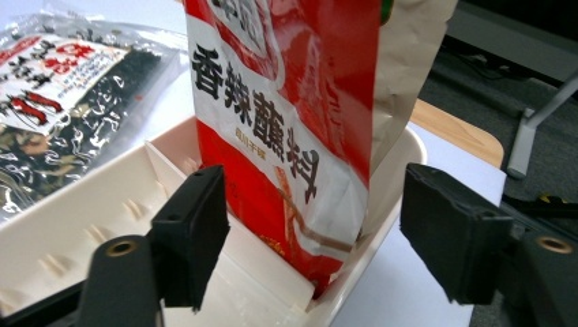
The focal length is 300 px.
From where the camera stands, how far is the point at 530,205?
3.458ft

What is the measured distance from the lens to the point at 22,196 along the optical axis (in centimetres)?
18.9

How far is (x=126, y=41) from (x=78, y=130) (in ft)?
0.436

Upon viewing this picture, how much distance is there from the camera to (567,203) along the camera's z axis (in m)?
1.027

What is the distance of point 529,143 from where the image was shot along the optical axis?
1.311 metres

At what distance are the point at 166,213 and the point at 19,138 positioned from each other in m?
0.212

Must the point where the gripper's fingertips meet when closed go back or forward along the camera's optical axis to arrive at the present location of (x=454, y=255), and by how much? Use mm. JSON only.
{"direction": "back", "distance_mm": 41}

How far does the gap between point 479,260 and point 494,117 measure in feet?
5.601

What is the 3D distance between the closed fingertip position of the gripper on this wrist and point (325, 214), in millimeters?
12

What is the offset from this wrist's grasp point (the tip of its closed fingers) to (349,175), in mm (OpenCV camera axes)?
(10, -5, -20)

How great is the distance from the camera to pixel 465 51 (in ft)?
5.702

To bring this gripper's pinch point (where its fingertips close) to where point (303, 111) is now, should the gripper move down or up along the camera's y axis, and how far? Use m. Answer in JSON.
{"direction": "up", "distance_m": 0.026}

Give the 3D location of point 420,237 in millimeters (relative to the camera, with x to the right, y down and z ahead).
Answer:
(38, 21, 85)

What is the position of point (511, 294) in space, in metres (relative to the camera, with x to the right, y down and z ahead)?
(0.047, 0.027, 0.061)

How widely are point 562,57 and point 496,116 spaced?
330 millimetres

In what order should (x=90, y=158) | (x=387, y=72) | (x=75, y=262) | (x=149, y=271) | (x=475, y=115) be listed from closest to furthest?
(x=149, y=271) < (x=387, y=72) < (x=75, y=262) < (x=90, y=158) < (x=475, y=115)

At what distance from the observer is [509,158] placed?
4.190ft

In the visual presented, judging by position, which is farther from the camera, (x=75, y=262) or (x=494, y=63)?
(x=494, y=63)

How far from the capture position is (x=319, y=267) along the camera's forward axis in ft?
0.412

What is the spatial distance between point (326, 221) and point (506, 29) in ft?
5.252

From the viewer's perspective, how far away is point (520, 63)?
131.1 centimetres

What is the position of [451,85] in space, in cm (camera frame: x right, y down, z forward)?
(88.0, -42.7, 157.7)

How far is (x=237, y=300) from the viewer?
0.178m

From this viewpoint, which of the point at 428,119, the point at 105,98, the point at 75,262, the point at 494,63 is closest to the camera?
the point at 75,262

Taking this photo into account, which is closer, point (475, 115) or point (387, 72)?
point (387, 72)

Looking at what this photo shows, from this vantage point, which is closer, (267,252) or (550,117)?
(267,252)

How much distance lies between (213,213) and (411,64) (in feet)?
0.361
